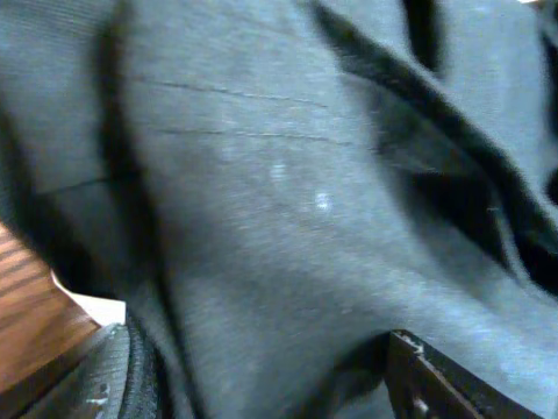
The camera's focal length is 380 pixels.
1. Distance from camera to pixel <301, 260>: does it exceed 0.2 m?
No
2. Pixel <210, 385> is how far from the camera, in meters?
0.090 m
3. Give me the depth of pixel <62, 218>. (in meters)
0.088 m
